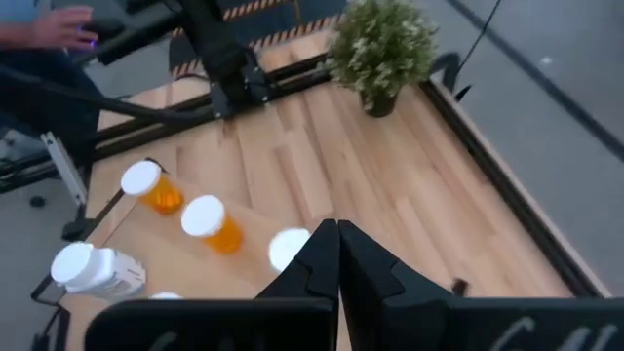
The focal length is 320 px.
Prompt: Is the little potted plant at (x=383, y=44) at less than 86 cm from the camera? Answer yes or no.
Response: Yes

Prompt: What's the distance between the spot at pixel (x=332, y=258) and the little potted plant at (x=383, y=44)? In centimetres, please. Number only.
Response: 46.3

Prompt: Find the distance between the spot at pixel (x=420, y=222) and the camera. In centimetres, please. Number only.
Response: 49.7

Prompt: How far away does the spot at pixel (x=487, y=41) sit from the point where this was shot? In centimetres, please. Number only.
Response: 189.8

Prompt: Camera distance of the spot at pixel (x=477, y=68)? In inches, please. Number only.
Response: 70.5

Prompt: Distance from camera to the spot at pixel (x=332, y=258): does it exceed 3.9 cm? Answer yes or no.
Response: Yes

